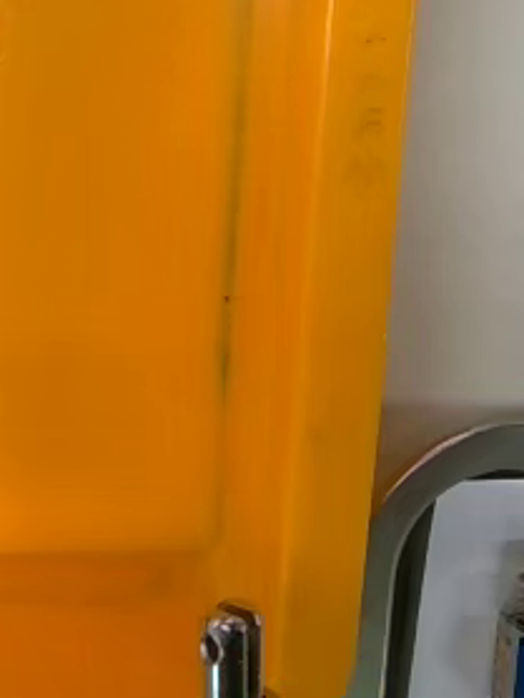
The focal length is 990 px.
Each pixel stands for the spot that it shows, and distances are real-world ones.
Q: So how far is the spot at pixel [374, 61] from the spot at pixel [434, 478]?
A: 10.1cm
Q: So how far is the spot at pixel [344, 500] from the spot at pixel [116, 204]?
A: 9.2cm
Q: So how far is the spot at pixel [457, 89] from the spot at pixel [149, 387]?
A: 10.2cm
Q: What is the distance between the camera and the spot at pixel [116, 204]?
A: 23.1cm
